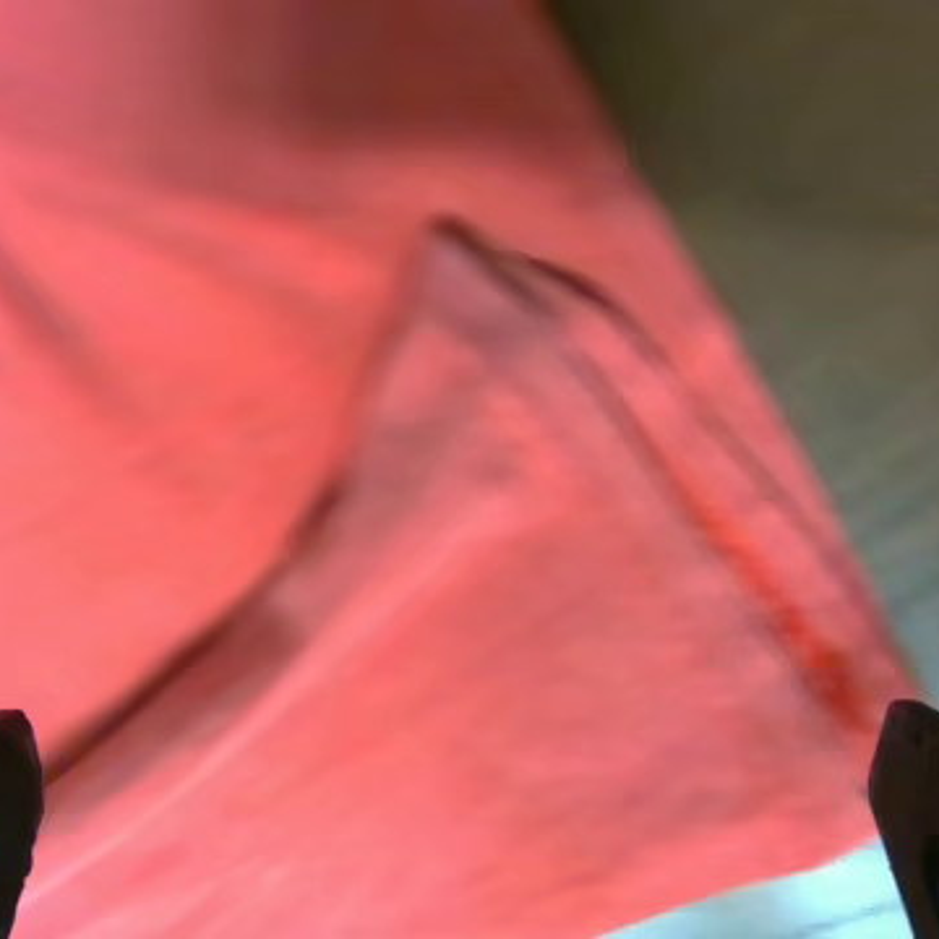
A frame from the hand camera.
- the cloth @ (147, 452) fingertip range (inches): 5
